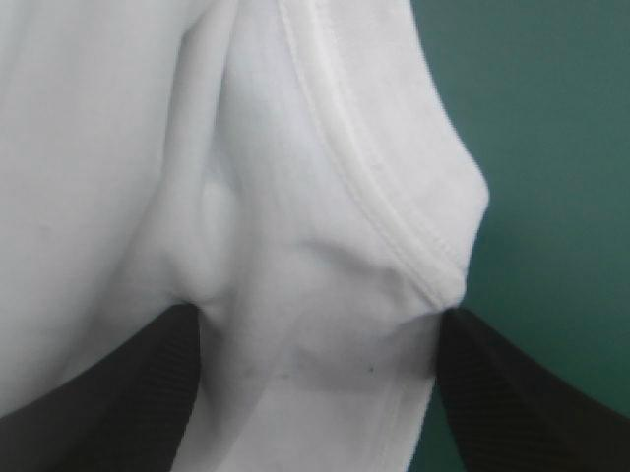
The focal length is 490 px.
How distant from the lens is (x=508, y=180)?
112 millimetres

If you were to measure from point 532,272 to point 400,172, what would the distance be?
41 millimetres

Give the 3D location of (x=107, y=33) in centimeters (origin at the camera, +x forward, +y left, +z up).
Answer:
(10.0, 4.2, 3.7)

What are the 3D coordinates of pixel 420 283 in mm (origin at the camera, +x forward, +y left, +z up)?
(114, -25, -17)

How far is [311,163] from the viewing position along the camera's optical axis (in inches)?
4.32

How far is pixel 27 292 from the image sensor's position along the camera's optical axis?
0.357 feet

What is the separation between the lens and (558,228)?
0.116 m

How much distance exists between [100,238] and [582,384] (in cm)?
12.6

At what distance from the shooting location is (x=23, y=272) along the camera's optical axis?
0.108 meters

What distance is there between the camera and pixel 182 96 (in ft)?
0.349

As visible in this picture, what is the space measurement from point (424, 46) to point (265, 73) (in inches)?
1.36

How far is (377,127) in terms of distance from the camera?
0.110 meters

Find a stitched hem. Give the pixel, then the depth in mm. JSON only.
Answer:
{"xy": [394, 221], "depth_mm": 112}

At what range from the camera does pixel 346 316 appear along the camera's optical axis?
0.119 metres
